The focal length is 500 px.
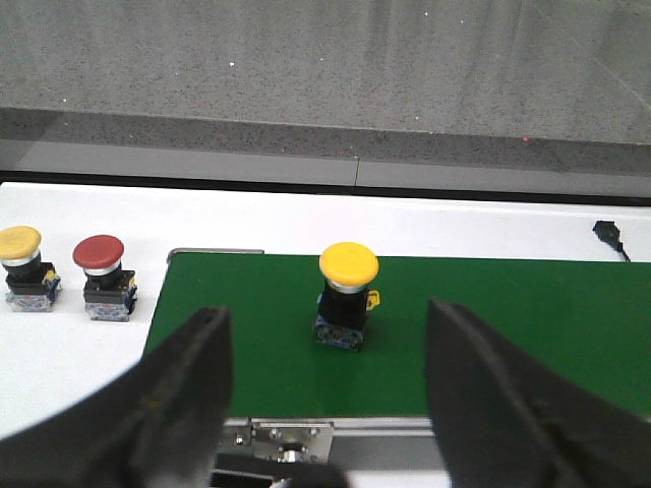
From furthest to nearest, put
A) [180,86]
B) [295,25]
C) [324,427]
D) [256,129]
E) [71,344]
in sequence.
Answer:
[295,25] > [180,86] > [256,129] > [71,344] > [324,427]

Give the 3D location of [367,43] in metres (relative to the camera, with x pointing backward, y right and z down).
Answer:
(-0.758, 0.063, -0.270)

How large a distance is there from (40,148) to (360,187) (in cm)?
37.2

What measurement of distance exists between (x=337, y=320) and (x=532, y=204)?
0.39 m

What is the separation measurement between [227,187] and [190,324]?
518 mm

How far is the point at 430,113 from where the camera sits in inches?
23.33

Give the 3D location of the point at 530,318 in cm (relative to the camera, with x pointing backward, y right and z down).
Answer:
(-39.3, 16.0, 7.6)

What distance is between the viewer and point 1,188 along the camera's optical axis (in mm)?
578

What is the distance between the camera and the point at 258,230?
555 millimetres

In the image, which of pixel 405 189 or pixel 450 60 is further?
pixel 450 60

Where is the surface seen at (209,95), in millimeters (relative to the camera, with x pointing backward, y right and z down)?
(-587, -138, -148)

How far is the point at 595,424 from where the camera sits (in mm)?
69

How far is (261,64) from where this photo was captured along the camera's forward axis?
667 mm

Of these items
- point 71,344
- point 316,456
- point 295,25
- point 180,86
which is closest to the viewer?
point 316,456

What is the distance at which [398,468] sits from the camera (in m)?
0.37

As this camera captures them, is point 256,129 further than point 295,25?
No

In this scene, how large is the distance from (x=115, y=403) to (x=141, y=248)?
47.3 centimetres

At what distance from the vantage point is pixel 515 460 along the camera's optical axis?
0.08 meters

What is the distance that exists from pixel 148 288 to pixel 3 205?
21.6cm

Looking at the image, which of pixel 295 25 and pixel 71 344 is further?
pixel 295 25

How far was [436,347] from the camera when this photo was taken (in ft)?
0.36

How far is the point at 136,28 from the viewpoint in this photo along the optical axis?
2.396 feet

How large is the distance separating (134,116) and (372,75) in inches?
12.13
